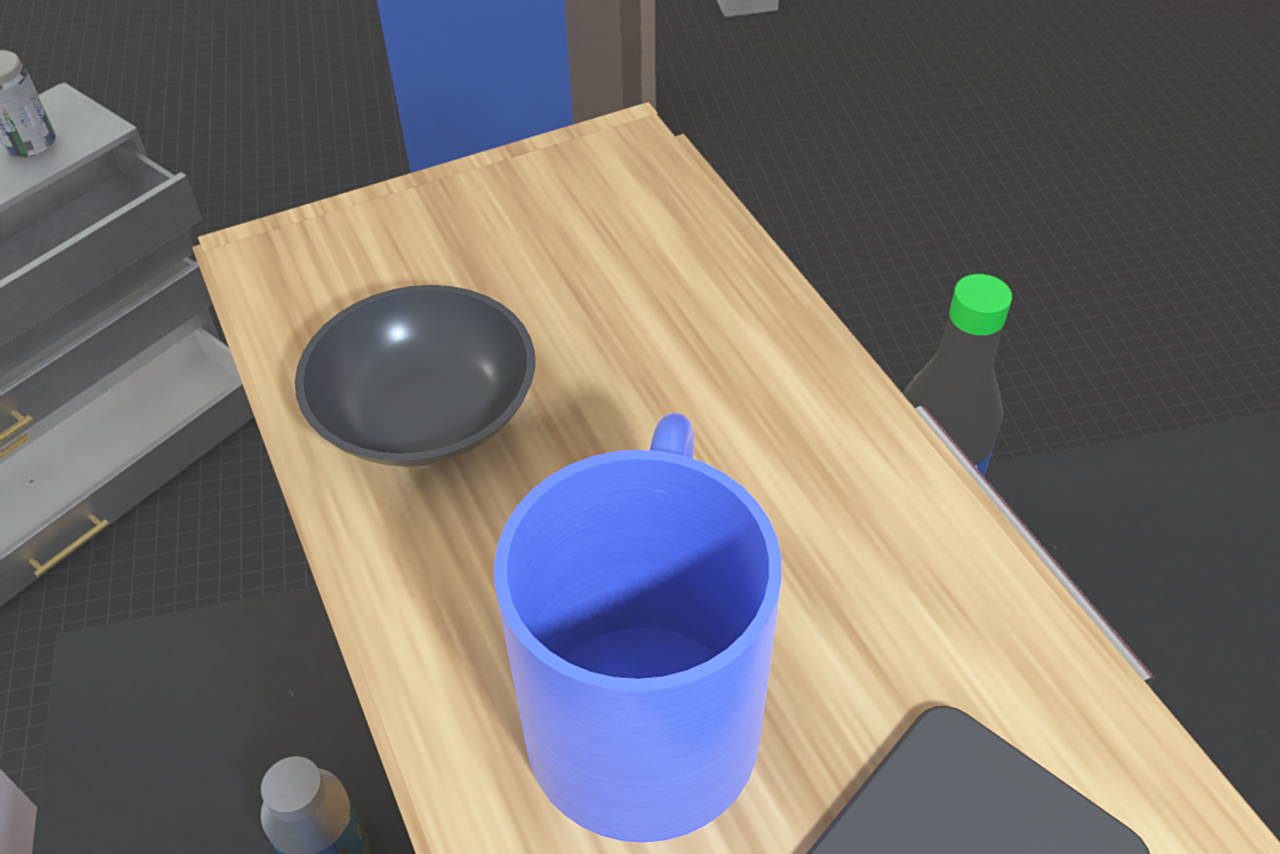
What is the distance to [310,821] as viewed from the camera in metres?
0.63

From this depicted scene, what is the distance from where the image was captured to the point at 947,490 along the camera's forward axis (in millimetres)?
414

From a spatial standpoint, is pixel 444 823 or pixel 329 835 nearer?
pixel 444 823

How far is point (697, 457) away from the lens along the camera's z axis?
0.42 metres

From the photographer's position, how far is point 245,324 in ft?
1.54

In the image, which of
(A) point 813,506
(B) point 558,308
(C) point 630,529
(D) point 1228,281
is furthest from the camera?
(D) point 1228,281

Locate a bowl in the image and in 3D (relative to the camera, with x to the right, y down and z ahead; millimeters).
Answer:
(415, 375), at (-82, -19, 446)

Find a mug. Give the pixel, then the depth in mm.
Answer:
[640, 609], 368 mm

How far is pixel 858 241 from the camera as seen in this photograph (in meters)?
2.44

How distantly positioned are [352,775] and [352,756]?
0.040 feet

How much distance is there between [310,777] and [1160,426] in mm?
1848

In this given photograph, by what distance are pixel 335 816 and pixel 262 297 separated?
0.992 ft

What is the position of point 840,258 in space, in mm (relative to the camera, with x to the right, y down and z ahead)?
(397, -333, 2412)

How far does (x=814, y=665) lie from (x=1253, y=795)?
483 mm

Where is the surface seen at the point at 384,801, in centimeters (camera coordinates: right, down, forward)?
(-15.1, 22.1, 72.1)

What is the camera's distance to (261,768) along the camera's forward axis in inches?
28.95

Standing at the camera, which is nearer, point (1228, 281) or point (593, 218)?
point (593, 218)

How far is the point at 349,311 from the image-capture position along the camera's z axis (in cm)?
44.0

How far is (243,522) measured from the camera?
2.02m
